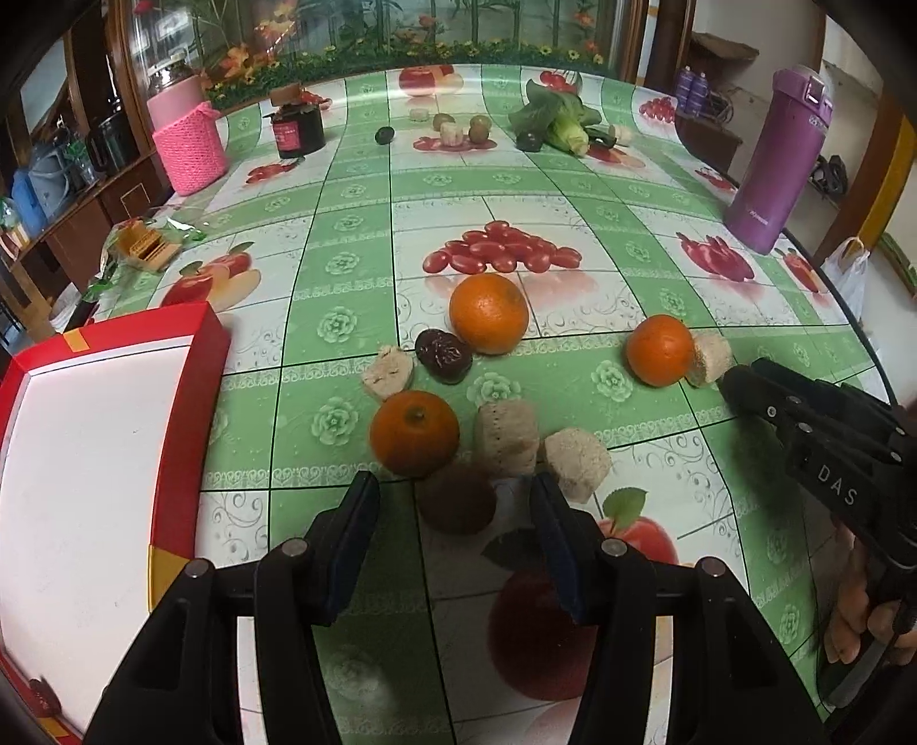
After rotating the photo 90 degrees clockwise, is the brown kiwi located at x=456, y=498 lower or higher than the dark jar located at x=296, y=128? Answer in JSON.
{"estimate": "lower"}

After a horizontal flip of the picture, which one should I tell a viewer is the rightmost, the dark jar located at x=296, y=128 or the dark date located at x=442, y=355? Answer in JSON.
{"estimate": "the dark jar"}

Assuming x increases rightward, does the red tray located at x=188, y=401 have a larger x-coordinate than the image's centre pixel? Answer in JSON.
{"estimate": "no"}

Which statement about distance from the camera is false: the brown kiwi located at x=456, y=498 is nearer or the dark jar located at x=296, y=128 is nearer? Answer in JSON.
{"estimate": "the dark jar is nearer"}

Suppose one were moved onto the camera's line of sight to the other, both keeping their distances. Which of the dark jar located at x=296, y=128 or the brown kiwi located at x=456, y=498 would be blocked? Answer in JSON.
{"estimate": "the dark jar"}

